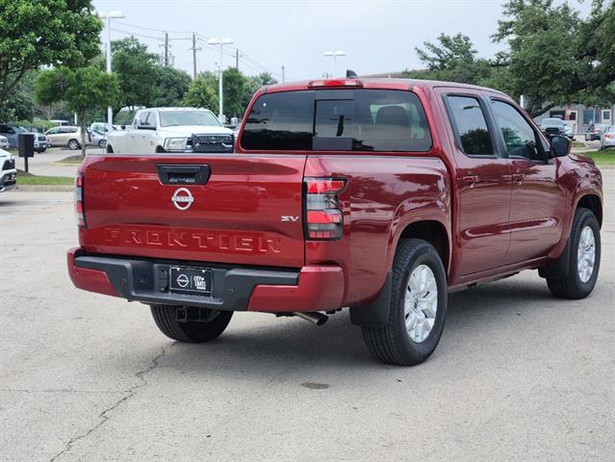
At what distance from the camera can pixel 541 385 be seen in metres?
5.93

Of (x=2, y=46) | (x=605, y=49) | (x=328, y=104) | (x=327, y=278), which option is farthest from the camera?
(x=605, y=49)

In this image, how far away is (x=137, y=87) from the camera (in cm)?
6956

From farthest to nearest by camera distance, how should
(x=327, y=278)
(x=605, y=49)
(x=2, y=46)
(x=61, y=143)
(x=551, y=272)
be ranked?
(x=61, y=143), (x=605, y=49), (x=2, y=46), (x=551, y=272), (x=327, y=278)

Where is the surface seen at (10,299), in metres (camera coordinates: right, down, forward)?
(-2.75, 0.64, 9.03)

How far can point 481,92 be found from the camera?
7.73m

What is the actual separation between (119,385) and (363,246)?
173 centimetres

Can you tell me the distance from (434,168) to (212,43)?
5551 centimetres

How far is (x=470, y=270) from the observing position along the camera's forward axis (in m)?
7.28

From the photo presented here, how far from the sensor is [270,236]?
18.5ft

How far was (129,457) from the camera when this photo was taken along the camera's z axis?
4605 millimetres

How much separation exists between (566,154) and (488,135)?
4.03 feet

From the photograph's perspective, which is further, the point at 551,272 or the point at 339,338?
the point at 551,272

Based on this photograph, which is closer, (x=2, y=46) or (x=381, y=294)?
(x=381, y=294)

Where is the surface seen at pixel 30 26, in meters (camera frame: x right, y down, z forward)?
(-8.32, -6.14, 29.27)

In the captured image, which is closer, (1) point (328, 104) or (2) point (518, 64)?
(1) point (328, 104)

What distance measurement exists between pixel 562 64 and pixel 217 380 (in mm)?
41260

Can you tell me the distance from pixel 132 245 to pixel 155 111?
20.3 meters

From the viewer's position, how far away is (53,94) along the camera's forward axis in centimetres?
4625

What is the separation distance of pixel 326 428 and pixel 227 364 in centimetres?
162

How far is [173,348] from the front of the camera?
705 cm

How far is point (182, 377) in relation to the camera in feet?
20.3

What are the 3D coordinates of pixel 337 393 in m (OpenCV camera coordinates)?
(0.18, 0.96, 5.78)
